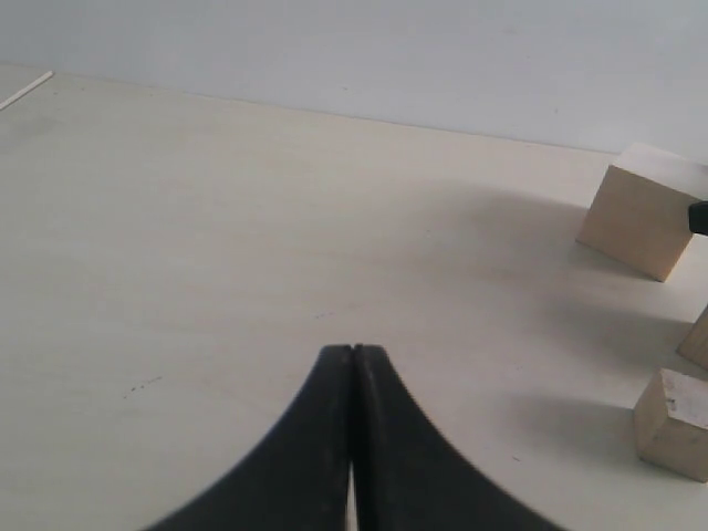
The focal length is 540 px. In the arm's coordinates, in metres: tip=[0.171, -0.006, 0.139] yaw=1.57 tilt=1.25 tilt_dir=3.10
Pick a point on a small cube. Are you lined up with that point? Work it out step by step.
Small cube: pixel (672, 406)
Going straight down, the gripper lands: below the image
Offset right in the image ≈ 0.191 m
Offset up in the image ≈ 0.104 m
Image right, in the arm's axes = (cos(yaw), sin(yaw)) = (cos(1.57), sin(1.57)) = (0.001, 1.000)
Image up, in the arm's axes = (-sin(yaw), cos(yaw)) = (-1.000, 0.001)
Move = offset right × image right + offset up × image up = 0.191 × (0.001, 1.000) + 0.104 × (-1.000, 0.001) = (-0.104, 0.191) m
Target = tip + move = (0.171, -0.006) + (-0.104, 0.191) = (0.067, 0.185) m
Length of the move = √((-0.104)² + 0.191²) = 0.217 m
Lined up (within 0.02 m)? 0.217 ≥ 0.02, so no
